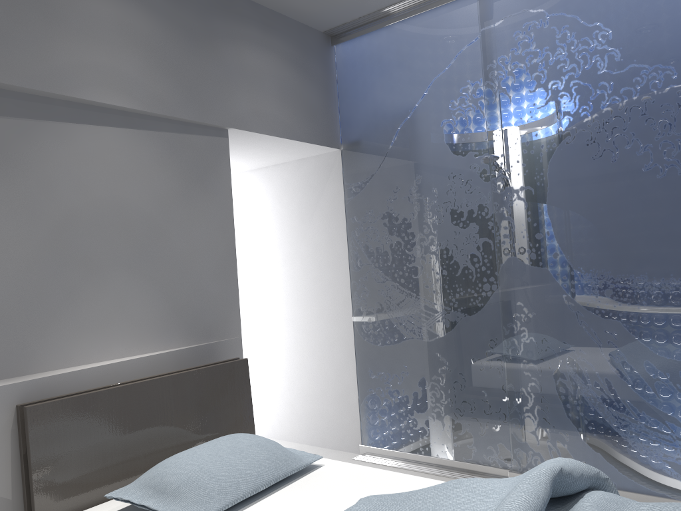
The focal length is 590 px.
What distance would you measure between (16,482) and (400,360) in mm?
2157

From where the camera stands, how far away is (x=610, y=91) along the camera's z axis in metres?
2.80

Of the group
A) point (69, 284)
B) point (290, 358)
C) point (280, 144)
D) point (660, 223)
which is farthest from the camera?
point (290, 358)

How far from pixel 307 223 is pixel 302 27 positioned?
4.14 ft

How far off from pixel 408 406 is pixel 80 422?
199 centimetres

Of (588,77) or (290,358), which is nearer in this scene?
(588,77)

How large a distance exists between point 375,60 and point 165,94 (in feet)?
4.71

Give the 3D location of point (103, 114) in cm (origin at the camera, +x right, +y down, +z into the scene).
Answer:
(-104, -61, 258)

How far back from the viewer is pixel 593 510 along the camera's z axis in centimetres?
160

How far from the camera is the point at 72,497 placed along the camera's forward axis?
6.98ft

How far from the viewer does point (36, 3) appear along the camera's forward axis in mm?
2318

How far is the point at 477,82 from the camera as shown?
324 cm

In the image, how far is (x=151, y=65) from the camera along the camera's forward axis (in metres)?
2.73

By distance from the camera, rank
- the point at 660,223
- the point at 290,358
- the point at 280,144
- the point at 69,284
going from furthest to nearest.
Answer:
the point at 290,358
the point at 280,144
the point at 660,223
the point at 69,284

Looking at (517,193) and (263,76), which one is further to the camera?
(263,76)

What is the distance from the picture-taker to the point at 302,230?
13.5 ft

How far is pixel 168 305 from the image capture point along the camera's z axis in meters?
2.77

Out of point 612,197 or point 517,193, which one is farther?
point 517,193

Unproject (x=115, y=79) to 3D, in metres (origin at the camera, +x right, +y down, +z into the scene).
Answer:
(-0.98, -0.77, 2.57)

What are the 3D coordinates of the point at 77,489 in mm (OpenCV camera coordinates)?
(-956, 850, 2143)

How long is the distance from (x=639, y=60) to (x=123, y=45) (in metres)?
2.34

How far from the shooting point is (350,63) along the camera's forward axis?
149 inches

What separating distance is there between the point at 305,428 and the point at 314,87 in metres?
2.31
